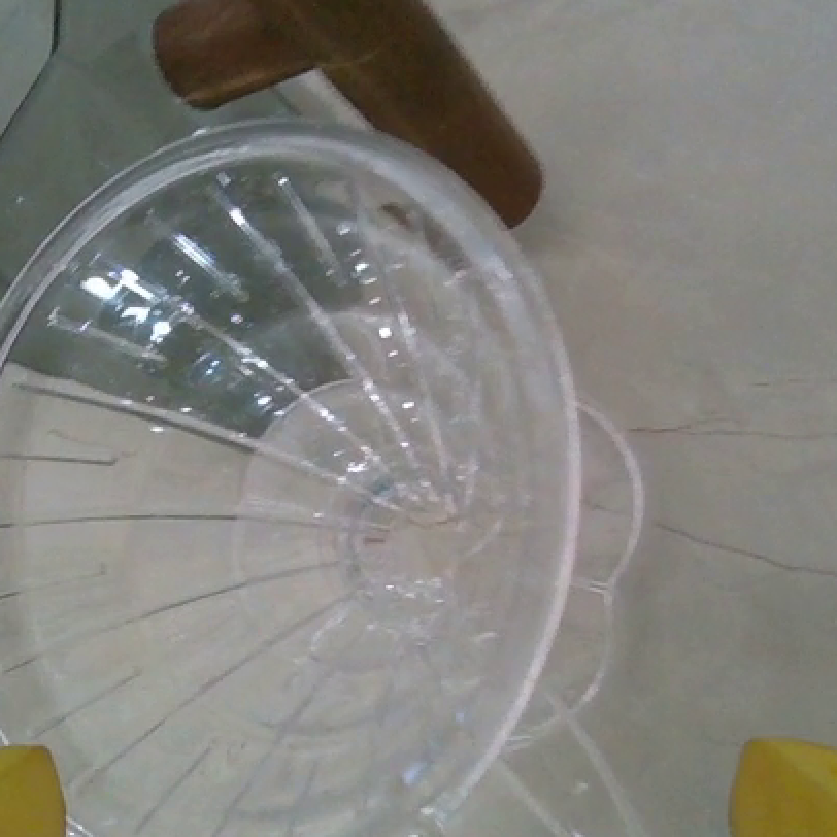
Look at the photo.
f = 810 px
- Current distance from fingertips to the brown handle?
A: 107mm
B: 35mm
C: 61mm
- A
